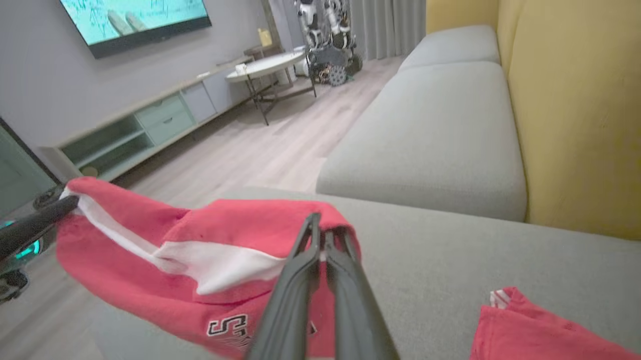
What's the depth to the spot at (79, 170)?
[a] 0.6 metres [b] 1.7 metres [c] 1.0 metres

[b]

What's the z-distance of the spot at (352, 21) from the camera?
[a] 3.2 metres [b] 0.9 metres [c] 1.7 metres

[a]

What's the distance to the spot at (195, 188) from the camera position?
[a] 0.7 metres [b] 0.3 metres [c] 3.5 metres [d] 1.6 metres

[d]

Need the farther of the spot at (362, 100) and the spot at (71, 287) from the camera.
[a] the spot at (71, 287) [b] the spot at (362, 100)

[b]

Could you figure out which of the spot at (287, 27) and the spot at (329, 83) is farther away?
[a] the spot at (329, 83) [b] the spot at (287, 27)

[b]

